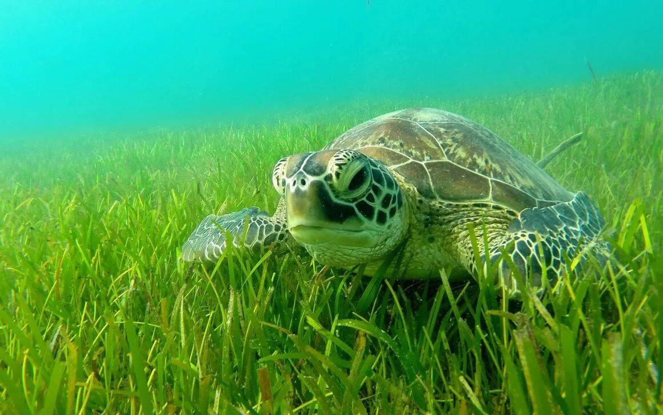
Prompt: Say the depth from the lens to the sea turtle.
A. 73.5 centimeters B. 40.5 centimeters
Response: A

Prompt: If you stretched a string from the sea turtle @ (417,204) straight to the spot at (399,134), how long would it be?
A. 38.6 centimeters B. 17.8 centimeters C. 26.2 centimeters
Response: B

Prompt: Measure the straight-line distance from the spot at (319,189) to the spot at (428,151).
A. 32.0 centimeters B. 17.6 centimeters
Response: A

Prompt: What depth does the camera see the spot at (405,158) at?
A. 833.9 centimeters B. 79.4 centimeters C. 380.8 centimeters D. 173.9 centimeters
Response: B

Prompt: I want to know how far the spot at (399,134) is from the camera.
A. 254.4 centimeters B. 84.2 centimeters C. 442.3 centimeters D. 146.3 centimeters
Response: B

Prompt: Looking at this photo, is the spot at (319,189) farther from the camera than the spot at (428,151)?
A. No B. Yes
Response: A

